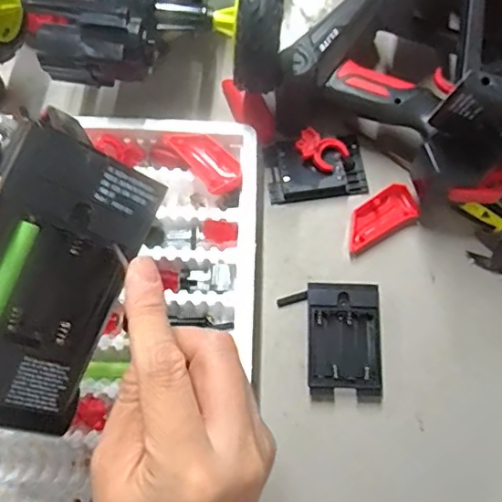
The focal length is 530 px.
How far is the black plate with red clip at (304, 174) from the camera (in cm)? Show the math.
Opposite edges: (268, 185), (365, 173)
Actual span ≈ 8.1 cm
Span in the image = √((365 - 268)² + (185 - 173)²) = 98 px
Depth = focal length × actual span / span in the image = 530 × 8.1 / 98 = 43.8 cm
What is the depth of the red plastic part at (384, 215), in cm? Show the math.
Opposite edges: (347, 247), (418, 204)
Actual span ≈ 6.6 cm
Span in the image = √((418 - 347)² + (247 - 204)²) = 83 px
Depth = focal length × actual span / span in the image = 530 × 6.6 / 83 = 42.1 cm
